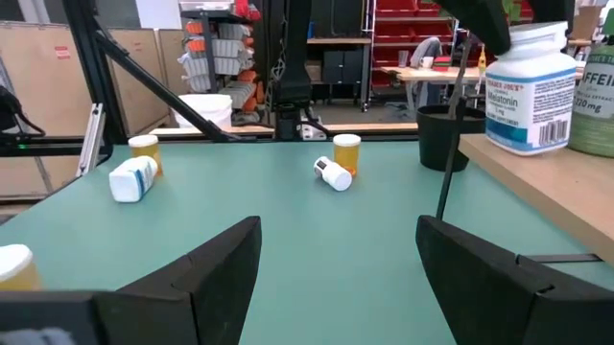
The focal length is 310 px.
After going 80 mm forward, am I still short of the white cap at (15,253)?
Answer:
Yep
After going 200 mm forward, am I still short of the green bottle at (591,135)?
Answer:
Nope
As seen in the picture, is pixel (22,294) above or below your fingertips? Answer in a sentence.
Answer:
Pixel (22,294) appears below the fingertips in the picture.
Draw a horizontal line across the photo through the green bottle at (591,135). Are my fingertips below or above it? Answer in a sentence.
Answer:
The fingertips appear below the green bottle at (591,135) in the photo.
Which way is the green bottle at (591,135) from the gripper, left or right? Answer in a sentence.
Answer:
For alignment with the green bottle at (591,135), the direction of travel is right.
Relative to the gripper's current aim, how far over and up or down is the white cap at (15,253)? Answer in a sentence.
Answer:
Relative to where the gripper currently aims, the white cap at (15,253) lies 249 mm left and 93 mm down.
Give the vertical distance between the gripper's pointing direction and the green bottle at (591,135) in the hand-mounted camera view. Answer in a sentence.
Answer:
In the gripper's frame, the green bottle at (591,135) sits relative to its pointing line, up or down, at 5 mm up.
